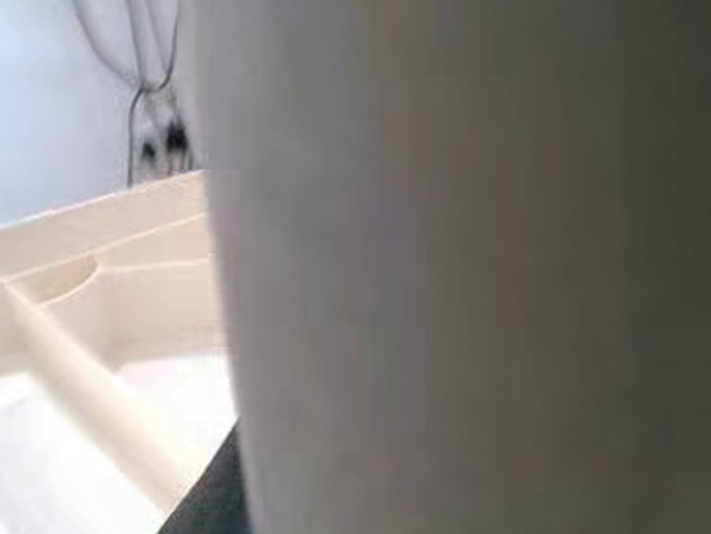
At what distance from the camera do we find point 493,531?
5.6 cm

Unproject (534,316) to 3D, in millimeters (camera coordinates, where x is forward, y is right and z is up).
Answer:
(50, 12, -3)

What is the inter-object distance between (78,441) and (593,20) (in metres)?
0.317

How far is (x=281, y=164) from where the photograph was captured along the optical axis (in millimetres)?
57

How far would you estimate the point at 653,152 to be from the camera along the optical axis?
47 millimetres

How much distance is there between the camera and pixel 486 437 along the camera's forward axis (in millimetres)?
54

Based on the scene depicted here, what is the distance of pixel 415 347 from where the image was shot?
5.4 centimetres

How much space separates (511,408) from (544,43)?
0.078ft

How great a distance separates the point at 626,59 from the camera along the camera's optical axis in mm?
46

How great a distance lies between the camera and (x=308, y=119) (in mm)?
54

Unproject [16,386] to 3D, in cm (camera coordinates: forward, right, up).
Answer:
(35.8, -14.6, -5.2)

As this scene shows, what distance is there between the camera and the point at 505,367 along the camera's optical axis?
5.2 centimetres

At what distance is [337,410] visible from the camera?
5.9 centimetres

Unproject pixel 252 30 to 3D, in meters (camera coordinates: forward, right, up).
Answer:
(0.055, -0.007, 0.016)

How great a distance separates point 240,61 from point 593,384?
3.3cm

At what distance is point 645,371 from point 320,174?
0.025m
